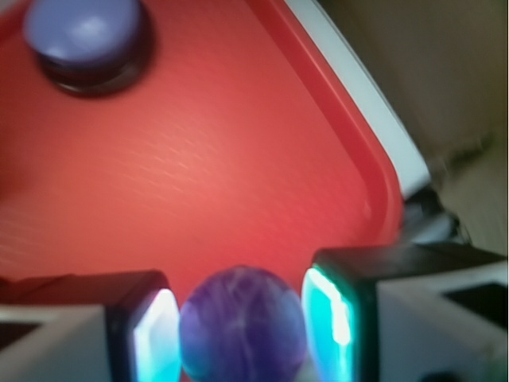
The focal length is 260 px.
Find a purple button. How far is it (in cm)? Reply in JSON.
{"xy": [87, 36], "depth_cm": 15.6}
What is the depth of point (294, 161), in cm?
19.4
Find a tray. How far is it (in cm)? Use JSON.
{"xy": [238, 182], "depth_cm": 18.7}
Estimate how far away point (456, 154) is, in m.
0.194
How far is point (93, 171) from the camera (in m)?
0.177
